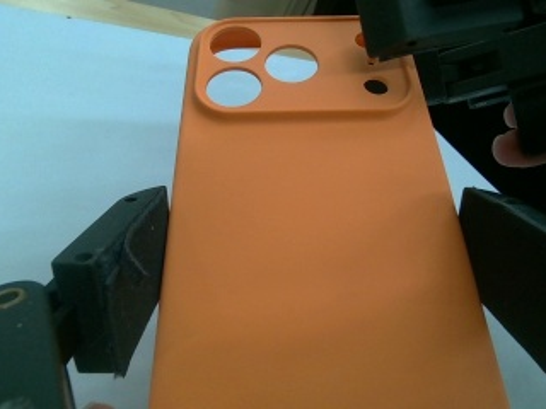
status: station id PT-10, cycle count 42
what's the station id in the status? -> PT-10
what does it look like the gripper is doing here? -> it seems to be gripping or picking up a phone case by its sides.
Which one is closer up, the orange phone case at (314, 256) or point (420, 63)? -> The orange phone case at (314, 256)
Is point (244, 91) or point (282, 365) the nearer one? -> Point (282, 365)
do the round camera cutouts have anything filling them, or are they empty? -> empty, you can see through
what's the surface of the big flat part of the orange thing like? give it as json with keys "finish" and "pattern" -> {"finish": "smooth, matte", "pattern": "plain"}
